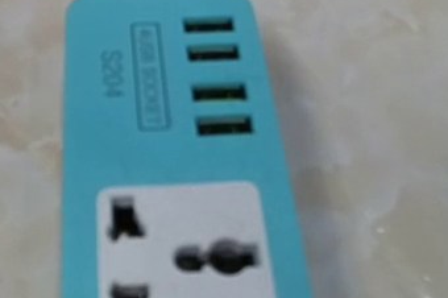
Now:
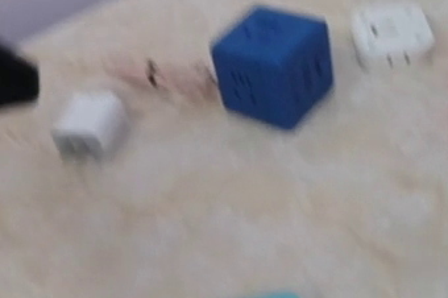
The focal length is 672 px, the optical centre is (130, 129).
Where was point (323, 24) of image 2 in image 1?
out of view
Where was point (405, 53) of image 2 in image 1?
out of view
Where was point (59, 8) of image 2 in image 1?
out of view
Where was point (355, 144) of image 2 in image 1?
out of view
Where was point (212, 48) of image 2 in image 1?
out of view
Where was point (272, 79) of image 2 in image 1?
out of view
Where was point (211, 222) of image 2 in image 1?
out of view
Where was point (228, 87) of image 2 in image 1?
out of view
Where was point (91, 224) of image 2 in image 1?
out of view
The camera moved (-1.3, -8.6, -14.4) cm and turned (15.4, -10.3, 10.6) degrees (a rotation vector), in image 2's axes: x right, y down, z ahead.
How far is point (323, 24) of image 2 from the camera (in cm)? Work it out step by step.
Same point in image 1: out of view, so can't triangulate
Depth by eye ≈ 43.9 cm
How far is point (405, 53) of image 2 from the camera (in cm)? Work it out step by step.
Same point in image 1: out of view, so can't triangulate
Depth by eye ≈ 46.2 cm
